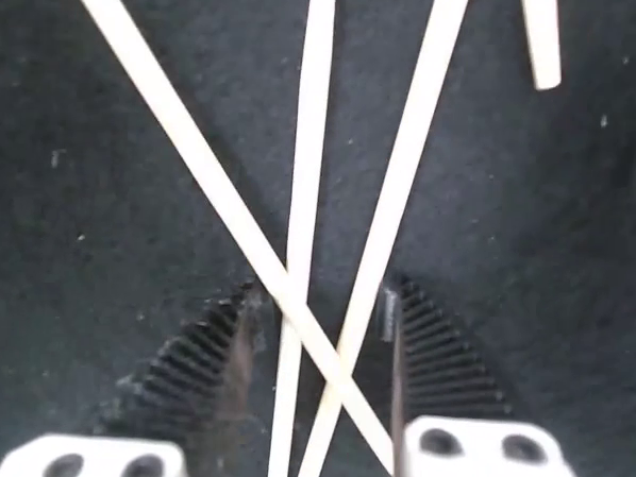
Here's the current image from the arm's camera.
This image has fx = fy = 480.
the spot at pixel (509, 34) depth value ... 9.4 cm
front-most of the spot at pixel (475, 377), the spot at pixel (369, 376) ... the spot at pixel (475, 377)
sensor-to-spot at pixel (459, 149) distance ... 10.4 cm
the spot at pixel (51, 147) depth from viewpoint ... 10.3 cm
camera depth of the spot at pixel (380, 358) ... 13.0 cm
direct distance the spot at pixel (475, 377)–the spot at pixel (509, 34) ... 6.6 cm
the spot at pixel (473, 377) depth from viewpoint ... 9.2 cm
